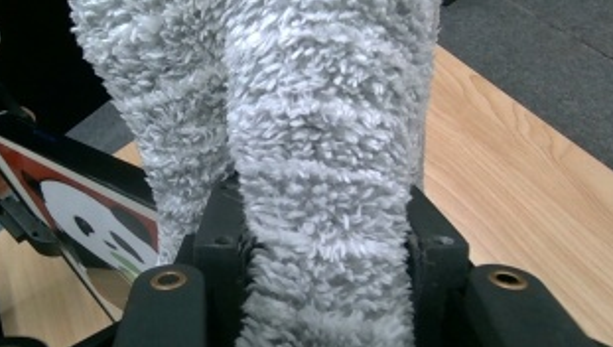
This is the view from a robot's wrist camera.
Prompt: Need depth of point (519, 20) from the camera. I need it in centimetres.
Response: 133.5 cm

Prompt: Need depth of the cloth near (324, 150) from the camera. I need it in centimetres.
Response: 7.6 cm

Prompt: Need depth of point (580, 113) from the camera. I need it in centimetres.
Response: 113.8 cm

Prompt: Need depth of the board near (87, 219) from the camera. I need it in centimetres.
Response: 18.7 cm

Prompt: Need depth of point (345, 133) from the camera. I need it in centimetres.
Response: 7.6 cm

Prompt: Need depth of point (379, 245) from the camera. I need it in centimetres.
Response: 7.7 cm

